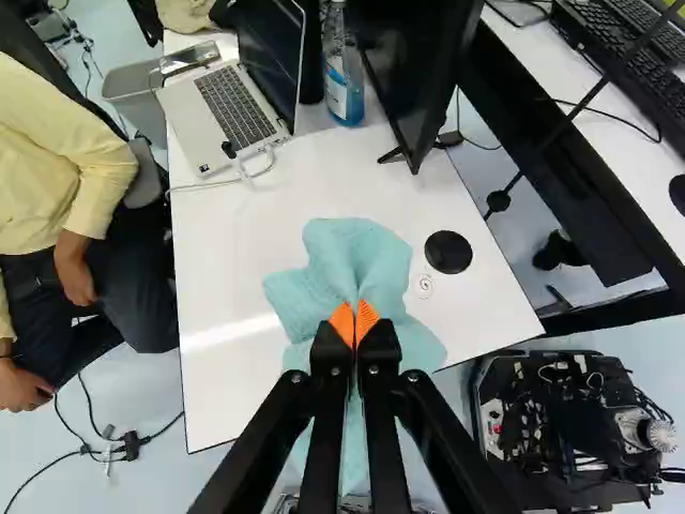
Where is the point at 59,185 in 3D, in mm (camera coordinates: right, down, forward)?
(-621, -171, 525)

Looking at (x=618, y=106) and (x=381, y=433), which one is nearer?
(x=381, y=433)

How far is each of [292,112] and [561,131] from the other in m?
0.49

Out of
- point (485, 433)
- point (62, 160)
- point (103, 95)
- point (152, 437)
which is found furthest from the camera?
point (103, 95)

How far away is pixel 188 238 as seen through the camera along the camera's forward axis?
49.9 centimetres

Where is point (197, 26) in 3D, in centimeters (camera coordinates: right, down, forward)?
(-44.5, -69.1, 71.7)

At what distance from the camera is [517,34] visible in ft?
1.48

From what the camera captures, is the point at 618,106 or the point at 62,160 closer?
the point at 618,106

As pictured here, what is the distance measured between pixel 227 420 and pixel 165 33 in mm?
1043

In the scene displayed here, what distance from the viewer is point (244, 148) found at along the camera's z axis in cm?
56.4

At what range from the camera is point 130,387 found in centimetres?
112.5

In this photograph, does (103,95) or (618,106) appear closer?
(618,106)

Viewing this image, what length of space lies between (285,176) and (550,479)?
4.213ft

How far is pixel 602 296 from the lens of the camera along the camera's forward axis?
122.6cm

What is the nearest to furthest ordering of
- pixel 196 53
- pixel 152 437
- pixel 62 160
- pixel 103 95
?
pixel 62 160, pixel 196 53, pixel 152 437, pixel 103 95

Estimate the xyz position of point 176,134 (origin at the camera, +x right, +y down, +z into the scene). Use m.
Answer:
(-0.404, -0.302, 0.583)

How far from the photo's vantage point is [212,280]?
1.543 feet

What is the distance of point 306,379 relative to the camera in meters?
0.13

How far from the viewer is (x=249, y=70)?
638 mm

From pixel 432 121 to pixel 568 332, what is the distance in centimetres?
70.6

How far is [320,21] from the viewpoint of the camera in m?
0.49

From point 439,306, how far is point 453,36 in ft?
1.23

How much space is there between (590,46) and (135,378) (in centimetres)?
178.9
